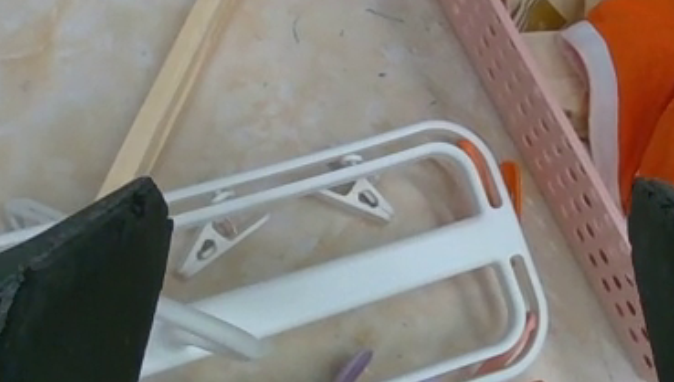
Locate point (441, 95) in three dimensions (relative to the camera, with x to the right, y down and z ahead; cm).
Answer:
(6.3, -5.7, 46.9)

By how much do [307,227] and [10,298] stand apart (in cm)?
35.0

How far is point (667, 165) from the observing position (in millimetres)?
396

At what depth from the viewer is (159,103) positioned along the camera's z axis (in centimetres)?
40.6

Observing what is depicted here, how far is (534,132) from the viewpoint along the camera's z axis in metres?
0.43

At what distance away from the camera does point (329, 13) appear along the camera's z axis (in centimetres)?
47.4

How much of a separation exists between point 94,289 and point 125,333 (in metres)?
0.02

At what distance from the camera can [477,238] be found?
40.6 cm

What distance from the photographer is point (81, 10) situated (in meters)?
0.46

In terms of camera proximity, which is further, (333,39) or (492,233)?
(333,39)

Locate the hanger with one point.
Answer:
(377,271)

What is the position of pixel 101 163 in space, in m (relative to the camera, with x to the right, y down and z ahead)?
(-0.127, -0.016, 0.441)

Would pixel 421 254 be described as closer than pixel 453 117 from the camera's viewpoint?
Yes

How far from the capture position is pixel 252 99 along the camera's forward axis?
1.500 feet

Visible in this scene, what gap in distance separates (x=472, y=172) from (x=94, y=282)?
1.030ft

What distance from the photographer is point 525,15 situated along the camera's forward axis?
0.47 m

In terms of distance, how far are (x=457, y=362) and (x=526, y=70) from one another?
150 millimetres

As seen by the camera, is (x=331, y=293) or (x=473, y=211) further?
(x=473, y=211)
